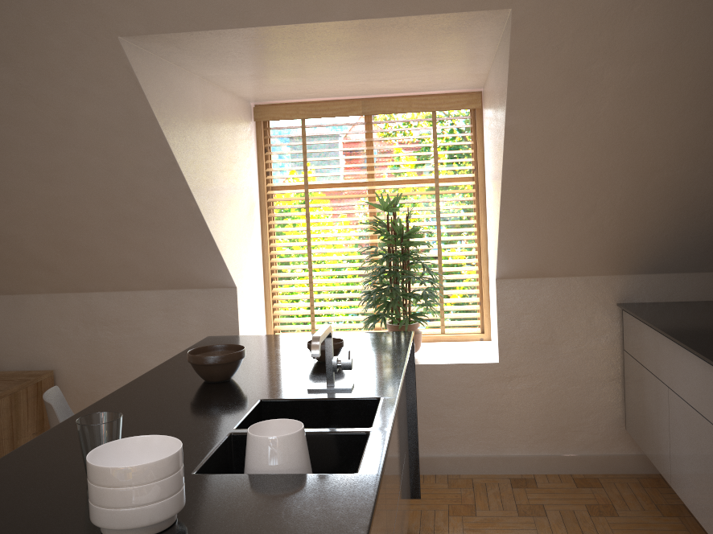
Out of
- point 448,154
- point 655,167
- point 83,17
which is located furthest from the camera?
point 448,154

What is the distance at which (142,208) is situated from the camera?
351 cm

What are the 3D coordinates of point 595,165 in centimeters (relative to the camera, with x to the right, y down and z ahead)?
(106, -45, 311)

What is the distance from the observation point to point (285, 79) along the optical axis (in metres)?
3.68

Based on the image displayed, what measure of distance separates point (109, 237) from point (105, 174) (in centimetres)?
52

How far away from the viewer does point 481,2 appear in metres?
2.44

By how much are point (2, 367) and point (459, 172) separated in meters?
3.02

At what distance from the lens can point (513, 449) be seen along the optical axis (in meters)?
3.97

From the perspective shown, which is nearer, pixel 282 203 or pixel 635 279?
pixel 635 279

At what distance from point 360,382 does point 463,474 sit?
1.81 m

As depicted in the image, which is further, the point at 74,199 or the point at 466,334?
the point at 466,334

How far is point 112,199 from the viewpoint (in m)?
3.45

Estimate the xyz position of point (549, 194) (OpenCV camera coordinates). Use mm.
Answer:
(895, -338, 3283)

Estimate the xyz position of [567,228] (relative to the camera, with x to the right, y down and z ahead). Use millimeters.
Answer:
(1042, -189, 3495)

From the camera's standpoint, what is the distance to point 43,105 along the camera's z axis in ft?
9.70

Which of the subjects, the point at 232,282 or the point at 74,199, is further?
the point at 232,282

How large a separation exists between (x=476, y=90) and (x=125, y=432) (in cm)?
312

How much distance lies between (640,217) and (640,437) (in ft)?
3.57

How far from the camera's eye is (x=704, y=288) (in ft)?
12.4

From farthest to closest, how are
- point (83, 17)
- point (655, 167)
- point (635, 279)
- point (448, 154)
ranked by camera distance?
1. point (448, 154)
2. point (635, 279)
3. point (655, 167)
4. point (83, 17)

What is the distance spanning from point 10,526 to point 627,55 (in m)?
2.43

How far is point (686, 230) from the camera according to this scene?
3.47m

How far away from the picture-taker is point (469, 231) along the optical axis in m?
4.42
